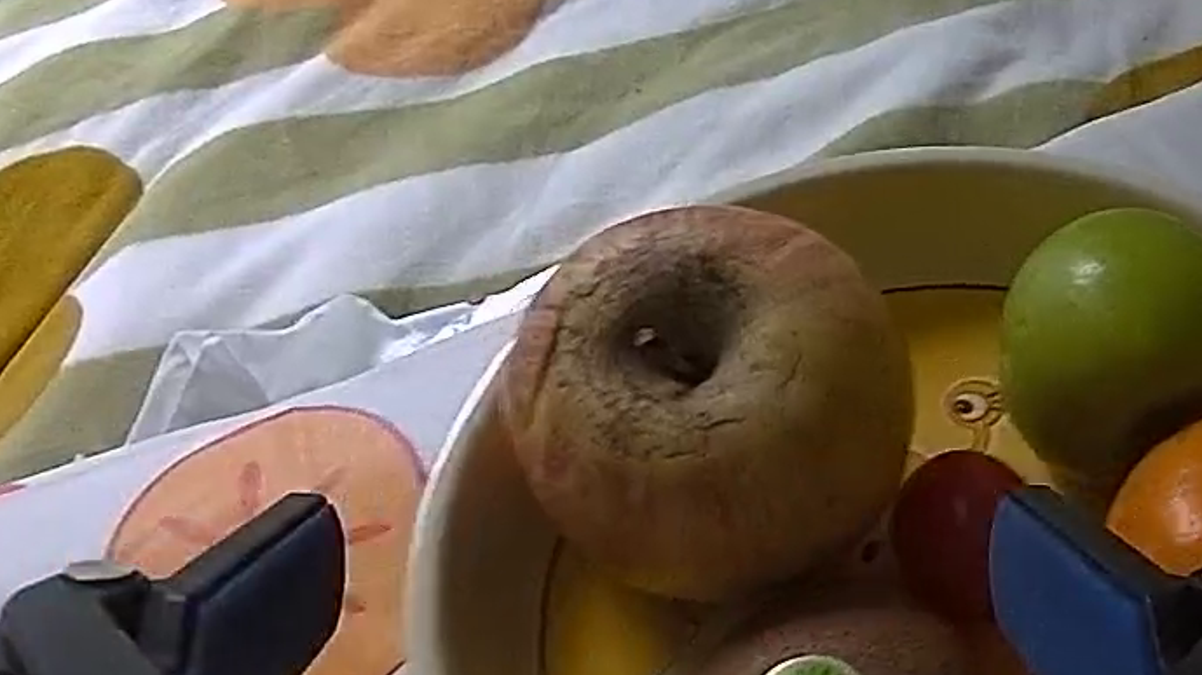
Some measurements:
Prompt: If the goal is to get the small red tomato at <944, 510> farther from the photo's vertical midline, should I tap its left or right side?
Response: Left

Prompt: Suppose the small red tomato at <944, 510> is pushed on its right side, camera view. Does it slide toward the smaller green fruit at <1127, 337>?
Response: No

Prompt: Suppose the picture is drawn on a screen starting at its top row. Which shows up first, the small red tomato at <944, 510> or the smaller green fruit at <1127, 337>?
Response: The smaller green fruit

Prompt: Treating the image as a 2D array with row 0 at the bottom, is the smaller green fruit at <1127, 337> in a lower-numbered row than the small red tomato at <944, 510>?
Response: No

Prompt: As a diptych made by cutting this image in two, which panel omits the smaller green fruit at <1127, 337>, left or right?
Response: Left

